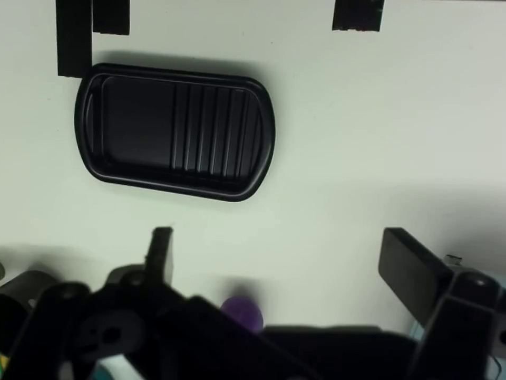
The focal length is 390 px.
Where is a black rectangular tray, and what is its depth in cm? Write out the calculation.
Position in the image: (138, 123)
Edges: (74, 122), (275, 143)
Apparent span = √((275 − 74)² + (143 − 122)²) = 202 px
Real span ≈ 25.8 cm
Depth = focal length × real span ÷ apparent span = 390 × 25.8 ÷ 202 = 49.8 cm
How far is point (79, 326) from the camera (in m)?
0.098
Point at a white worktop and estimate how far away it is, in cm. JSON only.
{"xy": [309, 222], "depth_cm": 50.2}
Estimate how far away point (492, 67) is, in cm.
40.5
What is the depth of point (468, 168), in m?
0.440
